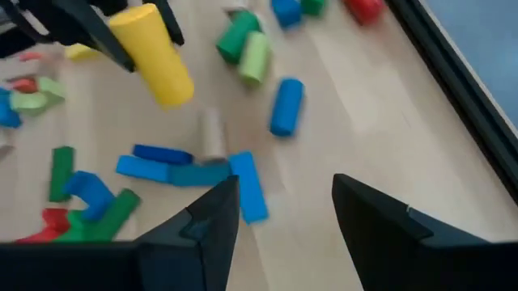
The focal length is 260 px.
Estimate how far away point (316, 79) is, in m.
0.318
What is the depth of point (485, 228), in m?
0.235
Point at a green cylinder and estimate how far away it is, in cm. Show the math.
Location: (254, 59)
Opposite edges: (248, 84), (262, 33)
Size in pixels = sqrt((262 - 248)^2 + (84 - 33)^2) = 53 px
Physical size ≈ 6.6 cm
Distance from the camera = focal length * physical size / size in pixels = 260 * 6.6 / 53 = 32.4 cm
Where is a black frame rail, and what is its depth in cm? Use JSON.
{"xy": [494, 136], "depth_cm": 23.9}
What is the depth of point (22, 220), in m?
0.365
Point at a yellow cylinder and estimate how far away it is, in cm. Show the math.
Location: (137, 25)
Opposite edges: (136, 65), (173, 46)
Size in pixels = sqrt((173 - 136)^2 + (65 - 46)^2) = 42 px
Physical size ≈ 2.6 cm
Distance from the camera = focal length * physical size / size in pixels = 260 * 2.6 / 42 = 16.1 cm
